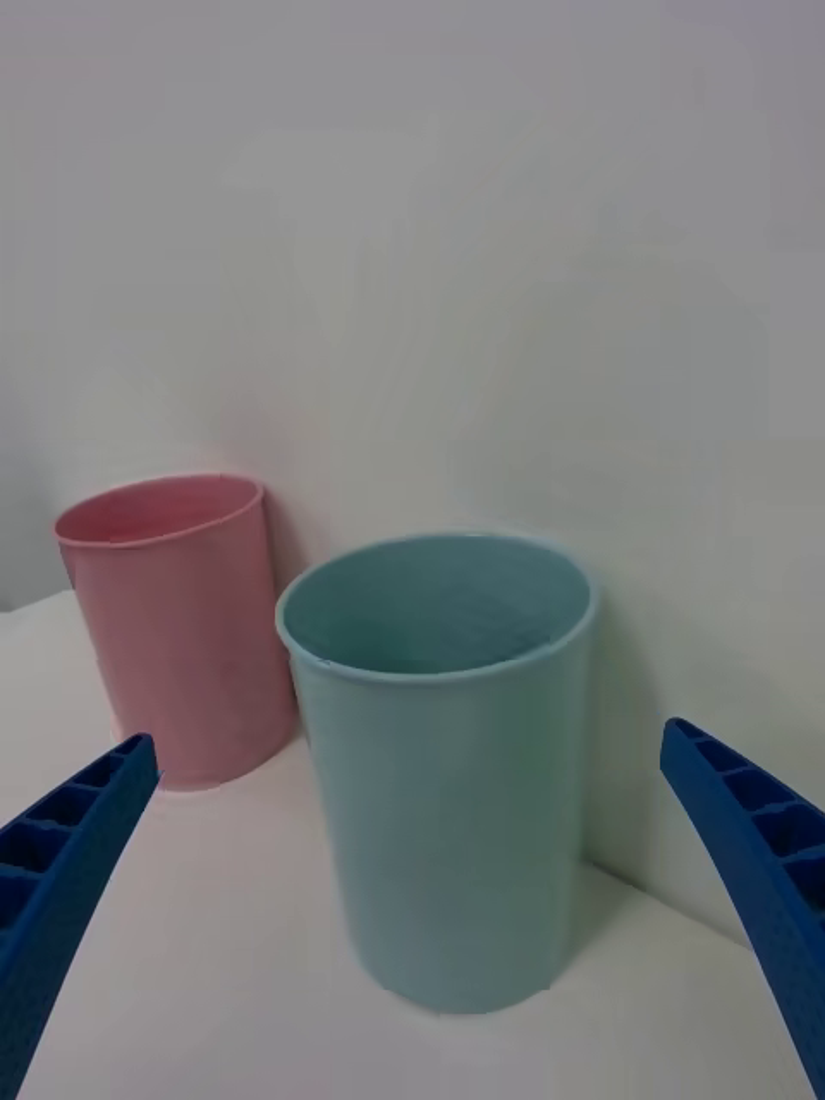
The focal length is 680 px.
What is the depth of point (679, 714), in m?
0.370
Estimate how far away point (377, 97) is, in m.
0.370
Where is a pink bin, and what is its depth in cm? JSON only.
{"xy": [179, 605], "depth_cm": 49.9}
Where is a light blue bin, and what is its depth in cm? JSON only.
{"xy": [442, 719], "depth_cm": 28.9}
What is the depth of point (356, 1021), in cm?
36.9
